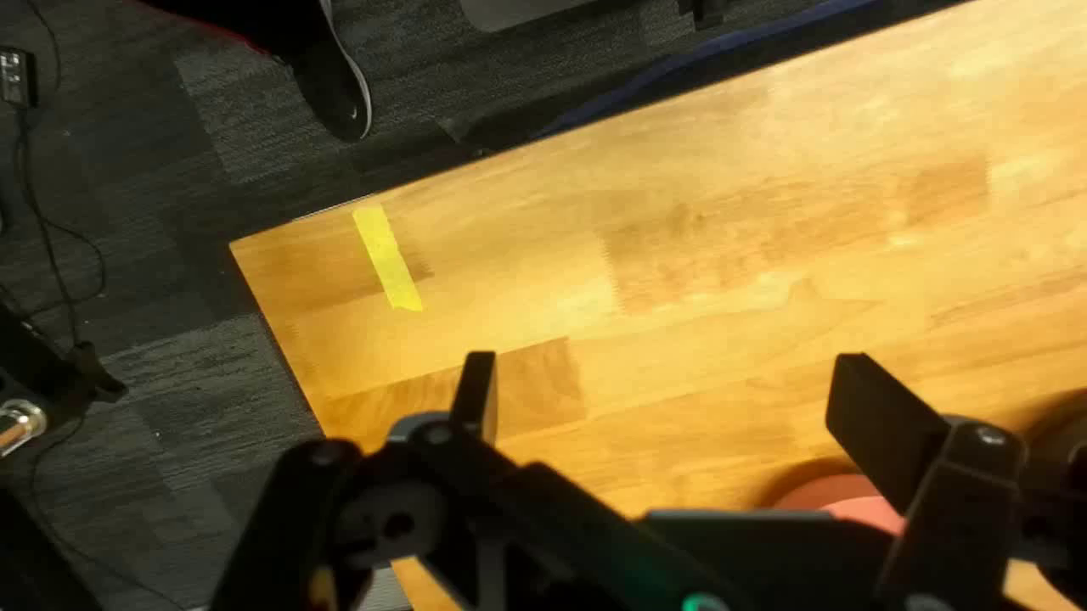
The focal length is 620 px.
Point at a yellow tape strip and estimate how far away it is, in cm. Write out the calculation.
Position in the image: (387, 258)
Opposite edges: (365, 207), (409, 311)
Apparent size = √((409 − 365)² + (311 − 207)²) = 113 px
True size ≈ 8.8 cm
Depth = focal length × true size / apparent size = 620 × 8.8 / 113 = 48.3 cm
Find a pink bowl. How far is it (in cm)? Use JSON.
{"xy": [866, 508], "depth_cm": 50.3}
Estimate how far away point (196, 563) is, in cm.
168.7
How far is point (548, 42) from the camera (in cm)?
119.8
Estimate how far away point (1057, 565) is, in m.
0.113
